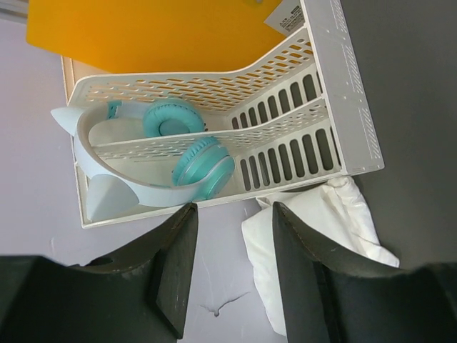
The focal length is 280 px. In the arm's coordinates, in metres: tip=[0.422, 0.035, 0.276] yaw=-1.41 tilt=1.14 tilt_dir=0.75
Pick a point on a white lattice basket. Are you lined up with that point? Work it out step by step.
White lattice basket: pixel (289, 114)
Spot straight below the gripper: (410, 186)
Error right in the image ≈ -0.095 m
Error up in the image ≈ 0.082 m
Image right, in the arm's axes = (cos(yaw), sin(yaw)) = (cos(-1.41), sin(-1.41)) = (0.160, -0.987)
Image up, in the arm's axes = (-sin(yaw), cos(yaw)) = (0.987, 0.160)
Move = error right * image right + error up * image up = -0.095 * (0.160, -0.987) + 0.082 * (0.987, 0.160) = (0.066, 0.107) m
Target = tip + move = (0.422, 0.035) + (0.066, 0.107) = (0.488, 0.142) m
Length of the move = sqrt(0.066^2 + 0.107^2) = 0.126 m
Lined up (within 0.02 m)? 0.126 >= 0.02, so no
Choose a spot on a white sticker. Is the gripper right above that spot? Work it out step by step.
White sticker: pixel (286, 18)
Spot straight below the gripper: (410, 186)
Error right in the image ≈ -0.098 m
Error up in the image ≈ 0.194 m
Image right, in the arm's axes = (cos(yaw), sin(yaw)) = (cos(-1.41), sin(-1.41)) = (0.160, -0.987)
Image up, in the arm's axes = (-sin(yaw), cos(yaw)) = (0.987, 0.160)
Move = error right * image right + error up * image up = -0.098 * (0.160, -0.987) + 0.194 * (0.987, 0.160) = (0.176, 0.128) m
Target = tip + move = (0.422, 0.035) + (0.176, 0.128) = (0.598, 0.163) m
Length of the move = sqrt(0.176^2 + 0.128^2) = 0.218 m
Lined up (within 0.02 m)? 0.218 >= 0.02, so no
